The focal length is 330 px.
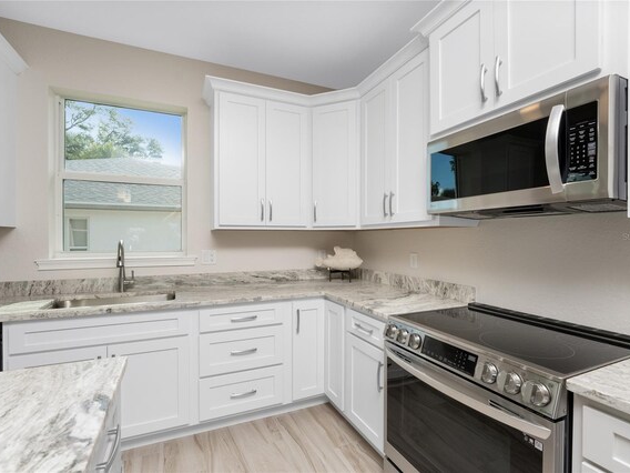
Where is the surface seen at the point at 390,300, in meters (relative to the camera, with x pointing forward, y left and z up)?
(2.09, -0.48, -0.40)

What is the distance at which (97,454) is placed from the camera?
67 centimetres

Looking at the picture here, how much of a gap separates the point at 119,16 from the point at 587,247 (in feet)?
9.79

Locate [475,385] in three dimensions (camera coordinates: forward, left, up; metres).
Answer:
(1.22, -0.59, -0.55)

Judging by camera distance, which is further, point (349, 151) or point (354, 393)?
point (349, 151)

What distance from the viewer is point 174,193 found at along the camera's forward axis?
107 inches

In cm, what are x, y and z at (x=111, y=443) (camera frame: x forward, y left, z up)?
(85, 54, -54)

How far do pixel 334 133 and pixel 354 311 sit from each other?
1423 mm

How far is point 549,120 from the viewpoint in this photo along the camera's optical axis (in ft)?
3.78

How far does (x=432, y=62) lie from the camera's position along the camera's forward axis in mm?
1742

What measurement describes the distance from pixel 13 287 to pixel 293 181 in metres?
2.07

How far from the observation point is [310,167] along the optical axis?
2740 millimetres

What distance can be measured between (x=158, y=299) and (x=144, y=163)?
1.11m

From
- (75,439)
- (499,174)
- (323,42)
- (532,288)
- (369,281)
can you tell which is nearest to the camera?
(75,439)

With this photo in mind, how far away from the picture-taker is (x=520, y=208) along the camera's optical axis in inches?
54.8

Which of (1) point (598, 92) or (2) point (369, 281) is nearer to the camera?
(1) point (598, 92)

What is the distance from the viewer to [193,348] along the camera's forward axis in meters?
2.06

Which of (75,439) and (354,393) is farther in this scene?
(354,393)

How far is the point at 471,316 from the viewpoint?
67.3 inches

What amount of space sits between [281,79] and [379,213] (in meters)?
1.64

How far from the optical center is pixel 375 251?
9.65 ft

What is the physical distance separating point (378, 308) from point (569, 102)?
124 centimetres

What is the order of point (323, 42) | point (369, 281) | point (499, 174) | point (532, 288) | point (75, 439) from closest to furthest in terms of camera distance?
point (75, 439)
point (499, 174)
point (532, 288)
point (323, 42)
point (369, 281)
